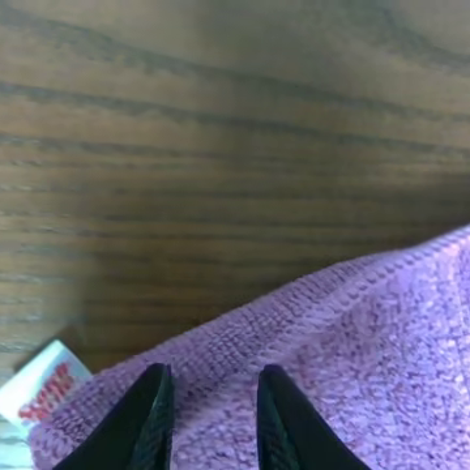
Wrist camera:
left or right for the white tag at (x=33, y=393)

Left.

What's the range from the camera to the white tag at (x=33, y=393) in mm?

Roughly 110 mm.

What's the straight-line gap from fingertip to the purple cloth at (x=448, y=341) in mm?

Roughly 73 mm.

Looking through the wrist camera, do I go up or down to face the white tag at (x=33, y=393) head-on?

Down.

